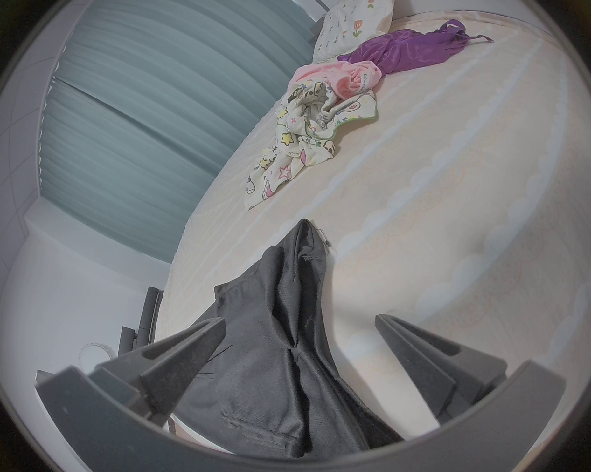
pixel column 202, row 109/pixel column 281, row 324 farther from lens: Pixel column 202, row 109.
distance pixel column 261, row 354 to pixel column 377, row 225: 6.2 inches.
pixel column 261, row 354-to-pixel column 223, row 255 depth gap: 8.3 inches.
